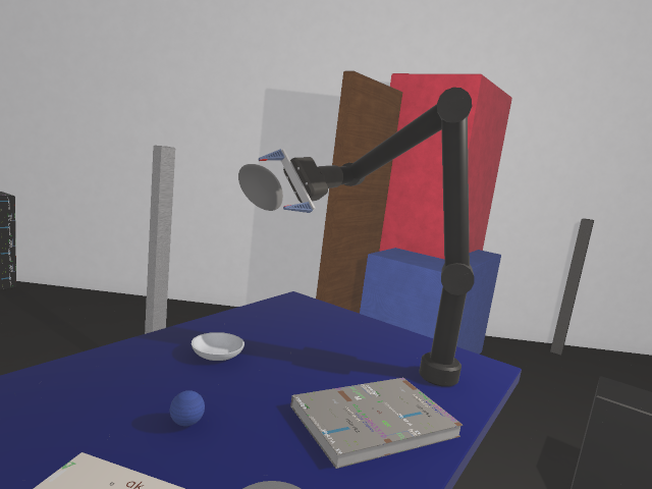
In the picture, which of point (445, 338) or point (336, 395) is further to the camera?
point (445, 338)

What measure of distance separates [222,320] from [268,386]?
0.896 ft

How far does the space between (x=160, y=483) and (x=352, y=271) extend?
2030 millimetres

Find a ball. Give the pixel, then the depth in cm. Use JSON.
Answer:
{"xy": [186, 408], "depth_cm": 55.8}

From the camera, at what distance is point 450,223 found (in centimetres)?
72.9

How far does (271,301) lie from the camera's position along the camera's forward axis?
108.3 cm

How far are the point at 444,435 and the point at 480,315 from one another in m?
2.138

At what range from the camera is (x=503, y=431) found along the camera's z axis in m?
2.007

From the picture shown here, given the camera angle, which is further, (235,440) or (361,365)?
(361,365)

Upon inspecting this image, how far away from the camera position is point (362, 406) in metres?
0.636

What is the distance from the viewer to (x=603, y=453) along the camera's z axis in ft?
4.688

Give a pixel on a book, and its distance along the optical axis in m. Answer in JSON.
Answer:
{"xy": [373, 420], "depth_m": 0.607}

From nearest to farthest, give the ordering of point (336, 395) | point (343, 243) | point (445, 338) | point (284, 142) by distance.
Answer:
point (336, 395) < point (445, 338) < point (343, 243) < point (284, 142)

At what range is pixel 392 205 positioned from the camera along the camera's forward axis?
8.268 feet

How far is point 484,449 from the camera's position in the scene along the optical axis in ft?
6.090

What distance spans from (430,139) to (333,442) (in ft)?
6.728

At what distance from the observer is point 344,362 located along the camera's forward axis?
0.809m

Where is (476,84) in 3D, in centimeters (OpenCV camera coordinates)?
(73.5, -78.5, 220.6)

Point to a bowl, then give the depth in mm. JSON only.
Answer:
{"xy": [261, 186], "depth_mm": 778}

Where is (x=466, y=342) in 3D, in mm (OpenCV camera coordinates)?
(767, 539, 2471)
